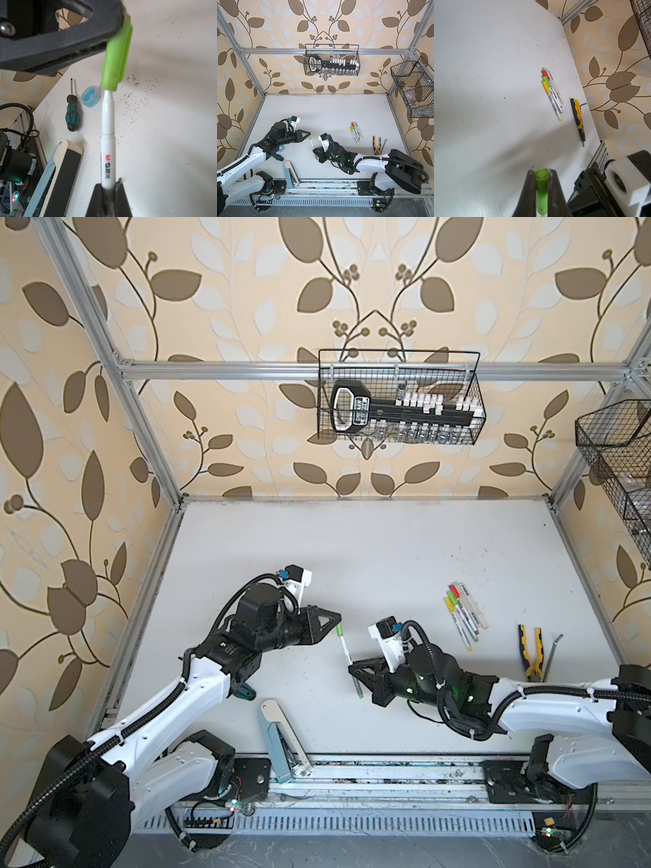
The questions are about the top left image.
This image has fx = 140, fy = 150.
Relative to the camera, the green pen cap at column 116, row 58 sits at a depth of 8 cm.
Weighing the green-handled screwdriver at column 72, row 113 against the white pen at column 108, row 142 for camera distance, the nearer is the white pen.
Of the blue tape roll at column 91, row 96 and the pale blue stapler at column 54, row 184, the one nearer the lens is the pale blue stapler.
